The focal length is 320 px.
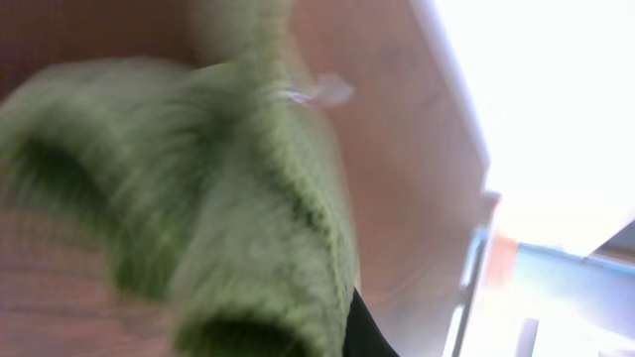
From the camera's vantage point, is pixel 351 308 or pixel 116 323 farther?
pixel 116 323

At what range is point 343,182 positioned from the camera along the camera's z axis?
28.5 cm

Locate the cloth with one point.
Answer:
(228,198)

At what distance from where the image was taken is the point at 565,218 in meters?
1.350

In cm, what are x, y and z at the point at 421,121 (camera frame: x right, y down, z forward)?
(12.7, -7.3, 40.6)

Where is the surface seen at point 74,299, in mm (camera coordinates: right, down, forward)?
(-102, 50, 133)

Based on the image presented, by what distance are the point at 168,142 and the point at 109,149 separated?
2.1 cm

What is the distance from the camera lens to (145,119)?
5.03 inches

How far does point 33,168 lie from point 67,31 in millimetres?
51

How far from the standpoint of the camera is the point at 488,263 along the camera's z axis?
3.724 feet

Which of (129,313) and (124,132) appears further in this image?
(129,313)

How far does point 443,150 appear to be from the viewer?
50.1 cm

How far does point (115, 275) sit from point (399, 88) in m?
0.297

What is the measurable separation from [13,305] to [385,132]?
29.6 centimetres

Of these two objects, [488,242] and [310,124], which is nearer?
[310,124]

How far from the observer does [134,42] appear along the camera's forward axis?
0.132m

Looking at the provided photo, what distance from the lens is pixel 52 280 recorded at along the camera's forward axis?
4.92 inches

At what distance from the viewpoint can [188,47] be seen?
0.494 feet
